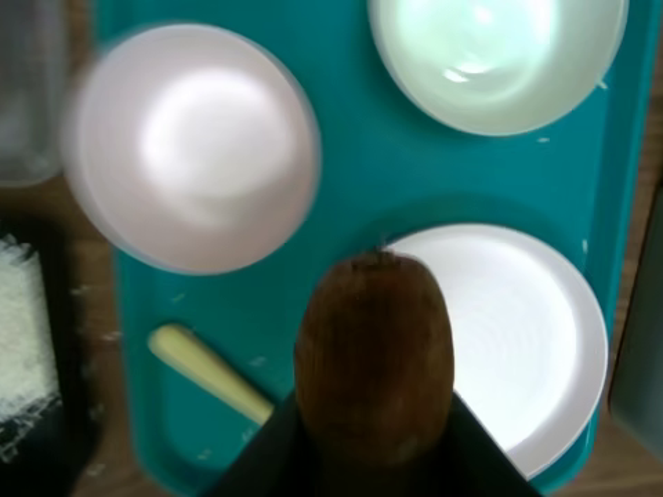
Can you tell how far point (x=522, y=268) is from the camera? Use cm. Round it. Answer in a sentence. Relative to the camera, point (x=522, y=268) sits at a depth of 26 centimetres.
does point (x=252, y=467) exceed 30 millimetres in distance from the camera Yes.
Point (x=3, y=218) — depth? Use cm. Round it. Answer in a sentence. The camera is separated from point (x=3, y=218) by 29 centimetres.
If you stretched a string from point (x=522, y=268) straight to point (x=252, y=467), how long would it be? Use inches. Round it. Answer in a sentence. The distance separating point (x=522, y=268) and point (x=252, y=467) is roughly 9 inches.
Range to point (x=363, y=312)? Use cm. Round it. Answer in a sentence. From the lens, point (x=363, y=312) is about 8 centimetres away.
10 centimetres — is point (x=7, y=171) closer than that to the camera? No.
